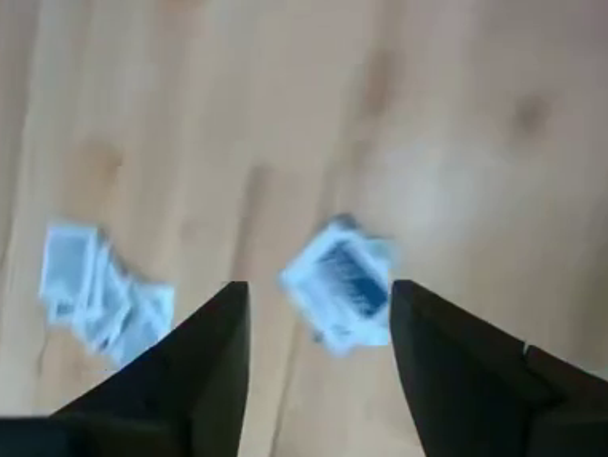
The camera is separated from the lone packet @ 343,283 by 251 millimetres.
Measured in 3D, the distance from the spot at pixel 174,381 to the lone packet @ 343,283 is 189 millimetres.
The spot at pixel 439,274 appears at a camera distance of 237 millimetres.
